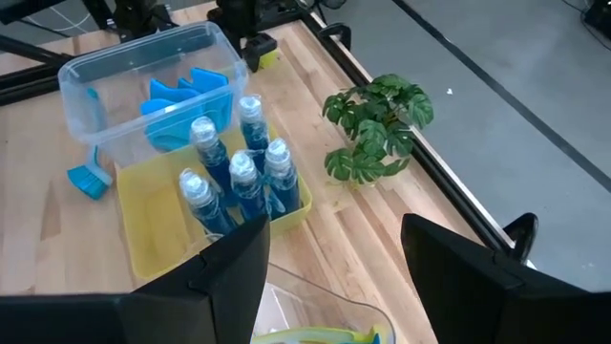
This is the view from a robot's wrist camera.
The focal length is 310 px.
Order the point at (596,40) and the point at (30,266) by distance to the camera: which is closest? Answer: The point at (30,266) is closest.
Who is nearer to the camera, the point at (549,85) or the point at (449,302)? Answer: That's the point at (449,302).
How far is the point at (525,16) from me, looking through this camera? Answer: About 2.228 m from the camera.
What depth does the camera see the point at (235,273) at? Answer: About 0.070 m.
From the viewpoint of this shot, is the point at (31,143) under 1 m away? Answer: Yes.
